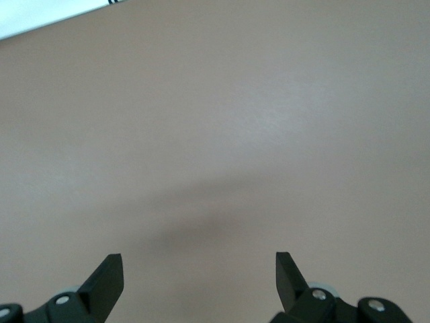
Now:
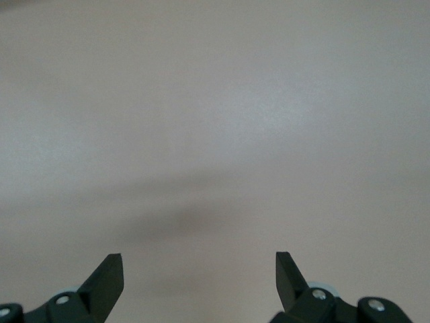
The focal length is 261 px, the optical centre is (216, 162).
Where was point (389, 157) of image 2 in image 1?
[378, 160]
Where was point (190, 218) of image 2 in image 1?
[176, 243]
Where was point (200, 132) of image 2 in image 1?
[177, 155]
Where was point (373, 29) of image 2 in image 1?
[343, 29]
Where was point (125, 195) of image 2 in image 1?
[109, 225]
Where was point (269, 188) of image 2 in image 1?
[254, 204]
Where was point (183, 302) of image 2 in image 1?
out of view
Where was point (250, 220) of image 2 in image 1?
[238, 239]
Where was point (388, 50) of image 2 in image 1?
[361, 47]
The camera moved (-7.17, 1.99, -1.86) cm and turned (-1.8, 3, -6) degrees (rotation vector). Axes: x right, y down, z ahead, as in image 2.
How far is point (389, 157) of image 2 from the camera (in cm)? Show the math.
In image 1: (378, 160)
Lens distortion: small
Without the rotation = (378, 160) rotated by (1.8, -3, 6) degrees = (359, 168)
Disparity in x = 359 - 389 = -30 px
Pixels from centre = 359 - 216 = 143 px
Depth = (focal length * move right - pixels from centre * move ahead) / disparity = (261 * (-7.17) - 143 * (-1.86)) / (-30) = (-1871.37 - (-265.98)) / (-30) = -1605.39 / (-30) = 53.5 cm
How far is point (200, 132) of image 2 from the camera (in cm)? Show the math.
In image 1: (177, 155)
Lens distortion: small
Without the rotation = (177, 155) rotated by (1.8, -3, 6) degrees = (164, 142)
Disparity in x = 164 - 200 = -36 px
Pixels from centre = 164 - 216 = -52 px
Depth = (focal length * move right - pixels from centre * move ahead) / disparity = (261 * (-7.17) - (-52) * (-1.86)) / (-36) = (-1871.37 - 96.72) / (-36) = -1968.09 / (-36) = 54.7 cm
